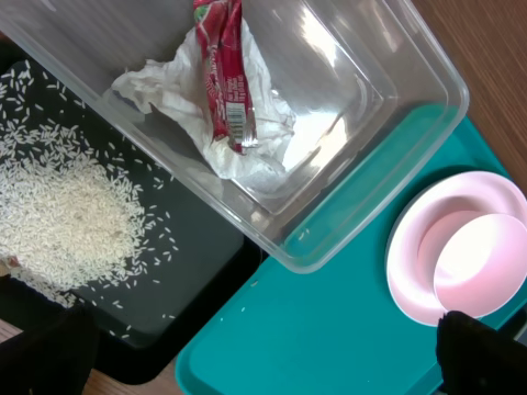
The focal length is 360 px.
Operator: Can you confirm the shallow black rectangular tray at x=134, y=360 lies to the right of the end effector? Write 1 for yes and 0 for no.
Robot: 0
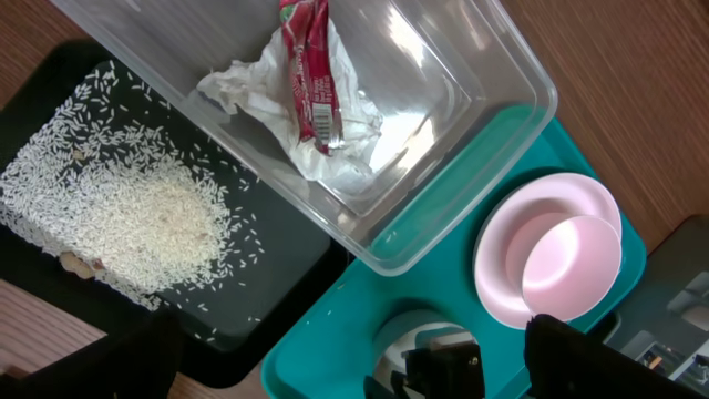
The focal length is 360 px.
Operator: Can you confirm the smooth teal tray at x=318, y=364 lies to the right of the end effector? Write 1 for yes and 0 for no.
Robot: 0
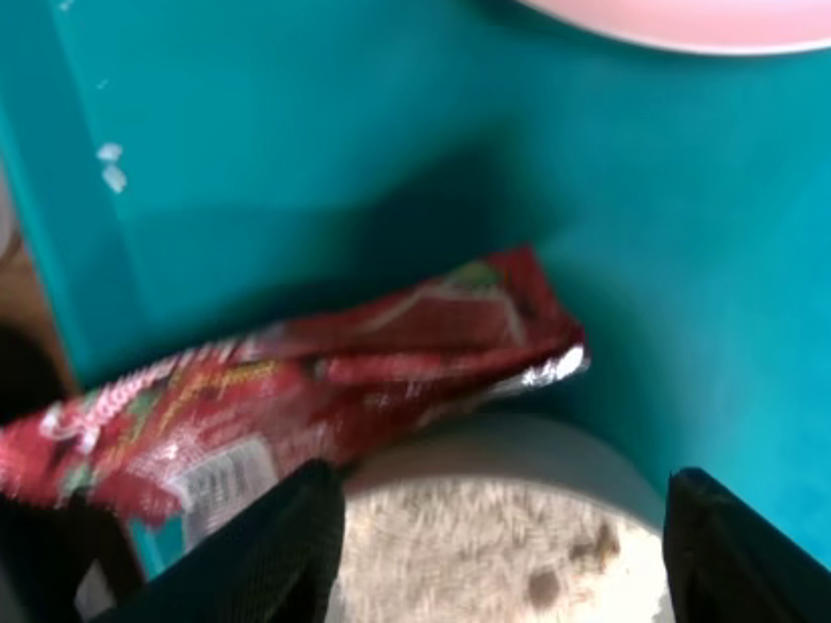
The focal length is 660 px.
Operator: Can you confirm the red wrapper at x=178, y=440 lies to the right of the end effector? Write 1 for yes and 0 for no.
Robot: 0
